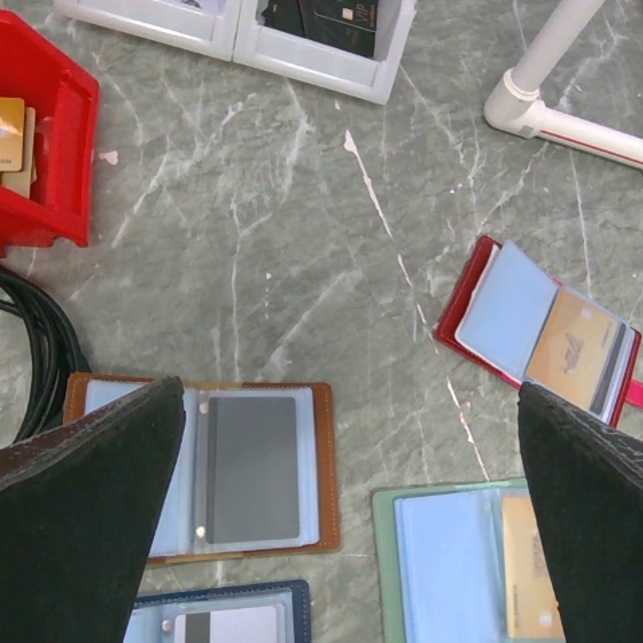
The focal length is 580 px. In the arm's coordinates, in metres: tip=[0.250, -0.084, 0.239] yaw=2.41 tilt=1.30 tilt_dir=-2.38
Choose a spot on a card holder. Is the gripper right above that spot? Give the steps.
Card holder: pixel (194, 539)
Going straight down, the gripper lands at: (252, 491)
Error right in the image: about -0.030 m
Error up in the image: about -0.028 m
Image right, in the arm's axes = (cos(yaw), sin(yaw)) = (cos(2.41), sin(2.41)) = (-0.744, 0.668)
Image up, in the arm's axes = (-sin(yaw), cos(yaw)) = (-0.668, -0.744)
Move = error right * image right + error up * image up = -0.030 * (-0.744, 0.668) + (-0.028) * (-0.668, -0.744) = (0.041, 0.001) m
New position = tip + move = (0.250, -0.084) + (0.041, 0.001) = (0.291, -0.083) m
Length of the move = sqrt(0.041^2 + 0.001^2) = 0.041 m
Lined up (within 0.02 m)? 0.041 >= 0.02, so no
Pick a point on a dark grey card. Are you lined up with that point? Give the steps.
Dark grey card: pixel (253, 442)
Going straight down, the gripper lands at: (252, 491)
Error right in the image: about -0.002 m
Error up in the image: about 0.028 m
Image right, in the arm's axes = (cos(yaw), sin(yaw)) = (cos(2.41), sin(2.41)) = (-0.744, 0.668)
Image up, in the arm's axes = (-sin(yaw), cos(yaw)) = (-0.668, -0.744)
Move = error right * image right + error up * image up = -0.002 * (-0.744, 0.668) + 0.028 * (-0.668, -0.744) = (-0.017, -0.022) m
New position = tip + move = (0.250, -0.084) + (-0.017, -0.022) = (0.233, -0.106) m
Length of the move = sqrt((-0.017)^2 + (-0.022)^2) = 0.028 m
Lined up (within 0.02 m)? 0.028 >= 0.02, so no
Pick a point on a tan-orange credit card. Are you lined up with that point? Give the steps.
Tan-orange credit card: pixel (533, 606)
Going straight down, the gripper lands at: (252, 491)
Error right in the image: about 0.186 m
Error up in the image: about -0.062 m
Image right, in the arm's axes = (cos(yaw), sin(yaw)) = (cos(2.41), sin(2.41)) = (-0.744, 0.668)
Image up, in the arm's axes = (-sin(yaw), cos(yaw)) = (-0.668, -0.744)
Move = error right * image right + error up * image up = 0.186 * (-0.744, 0.668) + (-0.062) * (-0.668, -0.744) = (-0.097, 0.170) m
New position = tip + move = (0.250, -0.084) + (-0.097, 0.170) = (0.153, 0.086) m
Length of the move = sqrt((-0.097)^2 + 0.170^2) = 0.196 m
Lined up (within 0.02 m)? 0.196 >= 0.02, so no
